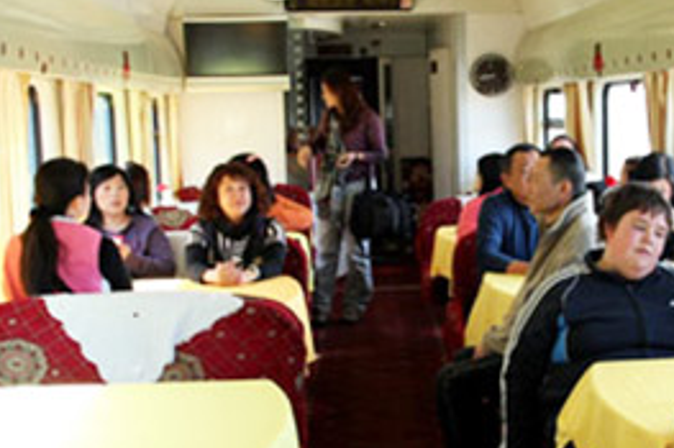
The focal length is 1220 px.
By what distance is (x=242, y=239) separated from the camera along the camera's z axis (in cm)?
646

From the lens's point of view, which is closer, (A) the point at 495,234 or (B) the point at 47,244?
(B) the point at 47,244

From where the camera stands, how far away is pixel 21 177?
18.7 ft

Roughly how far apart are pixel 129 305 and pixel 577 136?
7.25 metres

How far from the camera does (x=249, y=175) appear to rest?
6.46 m

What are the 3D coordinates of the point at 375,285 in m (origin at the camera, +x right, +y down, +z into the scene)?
(0.39, 0.62, 12.29)

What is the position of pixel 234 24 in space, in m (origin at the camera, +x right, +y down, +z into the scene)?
(-1.07, -2.11, 13.42)

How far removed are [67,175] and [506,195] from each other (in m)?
2.47

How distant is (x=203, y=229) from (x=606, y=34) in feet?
13.7

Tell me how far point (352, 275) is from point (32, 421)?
6.87 meters

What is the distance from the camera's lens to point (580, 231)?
465 centimetres

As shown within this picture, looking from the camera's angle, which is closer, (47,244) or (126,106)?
(47,244)

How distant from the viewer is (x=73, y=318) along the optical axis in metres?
4.63

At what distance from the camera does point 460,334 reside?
23.3 feet

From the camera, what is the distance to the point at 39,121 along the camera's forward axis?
6958mm

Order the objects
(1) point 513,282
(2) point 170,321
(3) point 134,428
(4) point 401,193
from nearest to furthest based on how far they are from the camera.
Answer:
(3) point 134,428 → (2) point 170,321 → (1) point 513,282 → (4) point 401,193

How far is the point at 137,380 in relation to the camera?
182 inches

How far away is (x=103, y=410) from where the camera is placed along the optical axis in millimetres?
3567

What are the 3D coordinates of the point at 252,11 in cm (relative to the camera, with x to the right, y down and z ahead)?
(-88, -225, 1344)

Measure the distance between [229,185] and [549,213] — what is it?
1.99m

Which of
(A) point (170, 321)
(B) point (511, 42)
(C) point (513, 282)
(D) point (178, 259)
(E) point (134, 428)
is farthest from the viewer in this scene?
(B) point (511, 42)

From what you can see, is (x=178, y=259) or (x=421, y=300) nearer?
(x=178, y=259)

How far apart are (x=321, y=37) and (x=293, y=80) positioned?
3.54 metres
